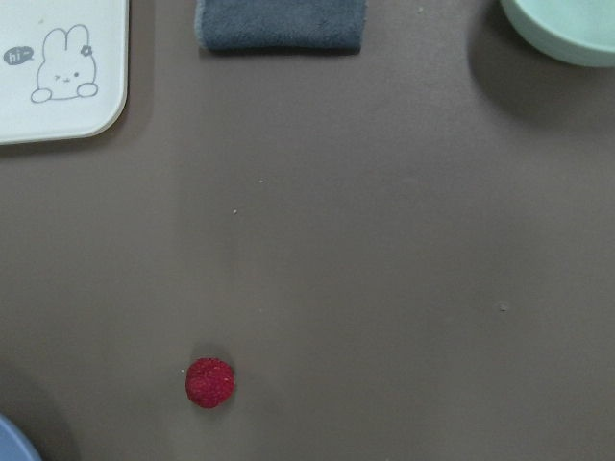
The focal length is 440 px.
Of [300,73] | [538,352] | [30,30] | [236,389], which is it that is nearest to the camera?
[538,352]

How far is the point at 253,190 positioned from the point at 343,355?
13.0 cm

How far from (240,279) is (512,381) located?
0.614 feet

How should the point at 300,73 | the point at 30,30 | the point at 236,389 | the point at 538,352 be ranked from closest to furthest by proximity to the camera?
the point at 538,352 < the point at 236,389 < the point at 300,73 < the point at 30,30

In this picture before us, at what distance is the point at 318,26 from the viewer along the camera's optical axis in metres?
0.312

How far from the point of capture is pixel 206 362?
29.0cm

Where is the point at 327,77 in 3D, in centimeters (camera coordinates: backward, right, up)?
(-31.9, 1.3, 10.9)

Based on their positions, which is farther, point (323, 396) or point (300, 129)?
point (300, 129)

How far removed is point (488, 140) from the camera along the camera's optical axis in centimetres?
29.4

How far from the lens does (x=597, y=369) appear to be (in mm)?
267

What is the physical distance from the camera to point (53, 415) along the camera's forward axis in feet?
1.060

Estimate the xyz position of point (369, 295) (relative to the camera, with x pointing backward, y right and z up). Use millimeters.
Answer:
(-295, 40, -44)

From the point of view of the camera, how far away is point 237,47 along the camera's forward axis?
328 millimetres

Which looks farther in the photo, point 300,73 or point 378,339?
point 300,73

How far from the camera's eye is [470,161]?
0.294 metres

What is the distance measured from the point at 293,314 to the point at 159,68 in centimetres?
21.4

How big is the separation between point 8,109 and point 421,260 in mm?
347

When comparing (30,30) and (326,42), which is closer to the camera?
(326,42)

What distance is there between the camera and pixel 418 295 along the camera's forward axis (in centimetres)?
29.0

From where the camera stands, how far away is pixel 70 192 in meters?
0.343

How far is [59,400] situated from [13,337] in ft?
0.202

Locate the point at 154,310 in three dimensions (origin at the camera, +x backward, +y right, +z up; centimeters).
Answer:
(-32.0, -11.1, -5.9)

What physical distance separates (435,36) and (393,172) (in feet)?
0.330
